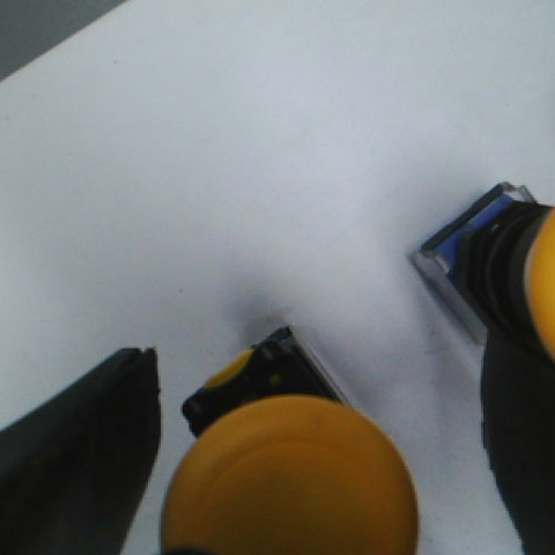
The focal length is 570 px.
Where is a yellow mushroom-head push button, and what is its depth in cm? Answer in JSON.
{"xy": [290, 474], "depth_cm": 8.1}
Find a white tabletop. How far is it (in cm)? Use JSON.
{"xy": [238, 149], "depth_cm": 15.7}
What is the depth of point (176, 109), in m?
0.156
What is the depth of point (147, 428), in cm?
11.0
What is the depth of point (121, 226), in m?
0.154
